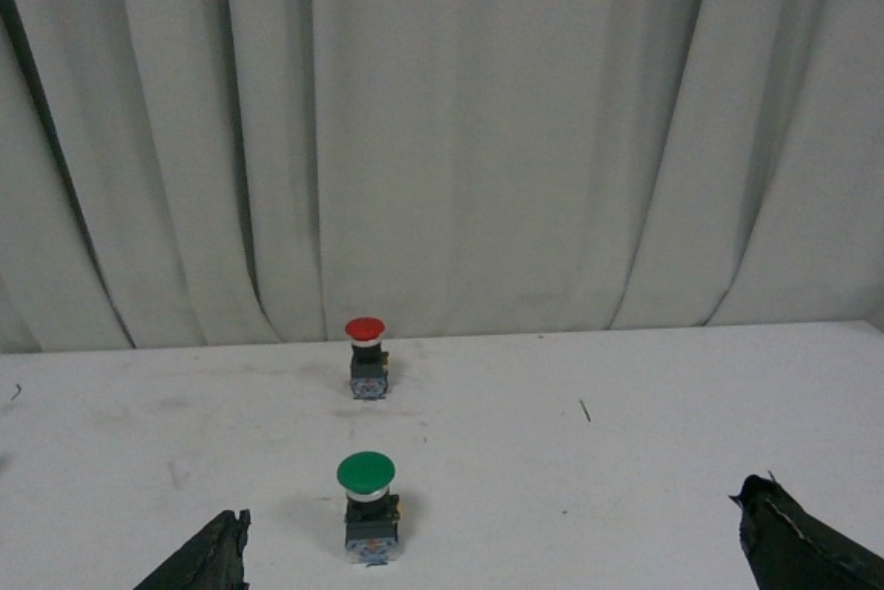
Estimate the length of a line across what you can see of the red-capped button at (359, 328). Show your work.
Physical span ≈ 3.7 cm
Edges: (346, 328), (384, 328)
Apparent span = 384 - 346 = 38 px
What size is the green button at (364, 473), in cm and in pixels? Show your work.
Physical span ≈ 3.6 cm
Edges: (338, 473), (393, 473)
Apparent span = 393 - 338 = 55 px
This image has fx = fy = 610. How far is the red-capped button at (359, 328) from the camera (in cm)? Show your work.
Distance from the camera = focal length × physical span / apparent span = 610 × 3.7 / 38 = 59.4 cm
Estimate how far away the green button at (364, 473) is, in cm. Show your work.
Distance from the camera = focal length × physical span / apparent span = 610 × 3.6 / 55 = 39.9 cm
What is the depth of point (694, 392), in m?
0.609
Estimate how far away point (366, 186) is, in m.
0.604
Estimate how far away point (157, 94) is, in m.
0.537
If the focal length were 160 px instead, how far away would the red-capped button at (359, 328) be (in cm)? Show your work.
Distance from the camera = focal length × physical span / apparent span = 160 × 3.7 / 38 = 15.6 cm
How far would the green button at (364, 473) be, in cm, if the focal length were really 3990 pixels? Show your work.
Distance from the camera = focal length × physical span / apparent span = 3990 × 3.6 / 55 = 261.2 cm
